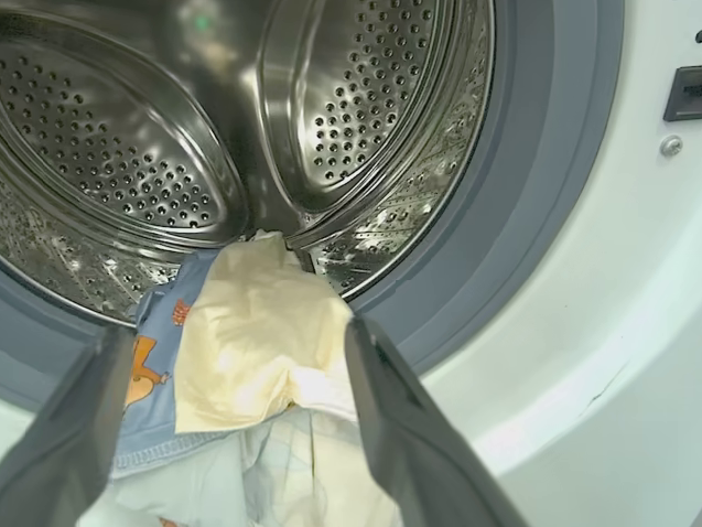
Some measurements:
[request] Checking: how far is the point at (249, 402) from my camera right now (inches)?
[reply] approx. 9.4 inches
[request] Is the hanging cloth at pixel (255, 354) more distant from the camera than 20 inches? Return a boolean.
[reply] false
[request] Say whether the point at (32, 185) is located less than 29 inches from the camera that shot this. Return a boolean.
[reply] true
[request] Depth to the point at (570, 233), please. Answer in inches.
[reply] approx. 10.0 inches
